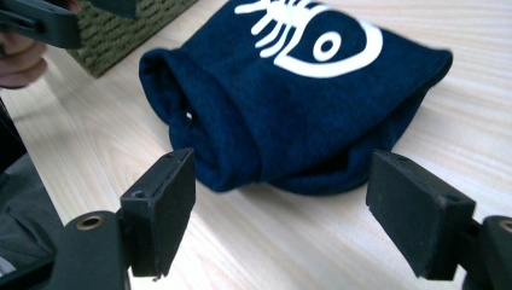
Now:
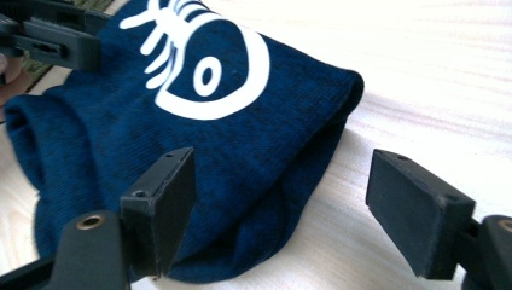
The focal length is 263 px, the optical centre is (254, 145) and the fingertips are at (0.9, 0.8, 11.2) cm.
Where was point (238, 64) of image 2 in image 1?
[357, 38]
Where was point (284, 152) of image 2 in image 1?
[395, 97]
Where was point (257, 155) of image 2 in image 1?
[374, 97]
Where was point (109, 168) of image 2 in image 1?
[251, 98]
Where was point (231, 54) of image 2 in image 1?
[350, 31]
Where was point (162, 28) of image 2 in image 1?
[272, 15]
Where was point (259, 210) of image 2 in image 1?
[366, 140]
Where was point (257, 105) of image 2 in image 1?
[373, 66]
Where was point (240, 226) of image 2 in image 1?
[352, 149]
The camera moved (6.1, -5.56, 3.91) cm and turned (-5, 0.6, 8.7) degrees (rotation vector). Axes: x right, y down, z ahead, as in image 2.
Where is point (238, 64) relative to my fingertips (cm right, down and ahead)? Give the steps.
In image 1: (357, 38)
Lens distortion: small
Without the rotation = (357, 38) rotated by (5, -0.6, -8.7) degrees = (338, -4)
Parallax in x = 338 − 238 = 100 px
Pixels from centre = 338 − 254 = 84 px
Depth = (focal length × move right − pixels from centre × move ahead) ÷ parallax = (263 × 6.1 − 84 × 3.91) ÷ 100 = (1604.3 − 328.44) ÷ 100 = 1275.86 ÷ 100 = 12.8 cm
Right of the camera = (x − centre x) × depth ÷ focal length = (238 − 254) × 12.8 ÷ 263 = -0.8 cm
Down from the camera = (y − centre y) × depth ÷ focal length = (64 − 145) × 12.8 ÷ 263 = -3.9 cm
Offset = (right, down, depth) − fingertips = (-0.8, -3.9, 12.8) − (0.9, 0.8, 11.2) = (-1.7, -4.7, 1.6) cm
If I closed now, would that point be between the fingertips? no
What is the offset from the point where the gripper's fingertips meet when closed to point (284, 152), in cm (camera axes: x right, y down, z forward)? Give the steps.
In image 1: (395, 97)
Lens distortion: small
Without the rotation = (395, 97) rotated by (5, -0.6, -8.7) degrees = (384, 52)
Parallax in x = 384 − 284 = 100 px
Pixels from centre = 384 − 254 = 130 px
Depth = (focal length × move right − pixels from centre × move ahead) ÷ parallax = (263 × 6.1 − 130 × 3.91) ÷ 100 = (1604.3 − 508.3) ÷ 100 = 1096 ÷ 100 = 11.0 cm
Right of the camera = (x − centre x) × depth ÷ focal length = (284 − 254) × 11.0 ÷ 263 = 1.3 cm
Down from the camera = (y − centre y) × depth ÷ focal length = (152 − 145) × 11.0 ÷ 263 = 0.3 cm
Offset = (right, down, depth) − fingertips = (1.3, 0.3, 11.0) − (0.9, 0.8, 11.2) = (0.4, -0.5, -0.2) cm
If I closed now, would that point be between the fingertips? yes
